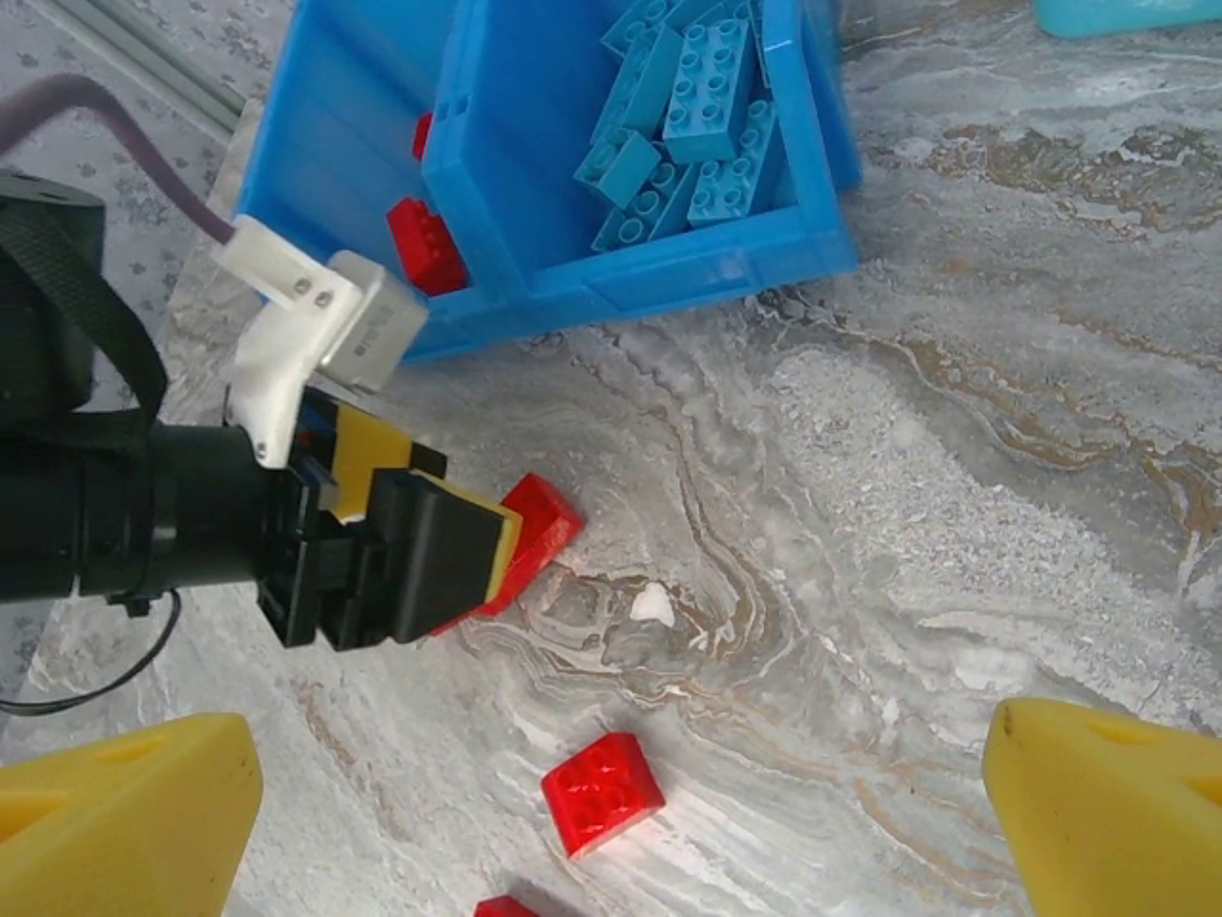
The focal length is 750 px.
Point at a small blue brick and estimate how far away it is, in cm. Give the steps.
Pixel: (715, 81)
Edges: (675, 84), (748, 101)
Apparent size = √((748 − 675)² + (101 − 84)²) = 75 px
Physical size ≈ 3.5 cm
Depth = focal length × physical size ÷ apparent size = 750 × 3.5 ÷ 75 = 35.0 cm
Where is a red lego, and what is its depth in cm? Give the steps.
Pixel: (604, 788)
Edges: (553, 819), (647, 763)
Apparent size = √((647 − 553)² + (819 − 763)²) = 109 px
Physical size ≈ 4.4 cm
Depth = focal length × physical size ÷ apparent size = 750 × 4.4 ÷ 109 = 30.3 cm
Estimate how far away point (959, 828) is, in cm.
24.4
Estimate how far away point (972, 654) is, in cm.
25.8
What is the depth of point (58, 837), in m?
0.06
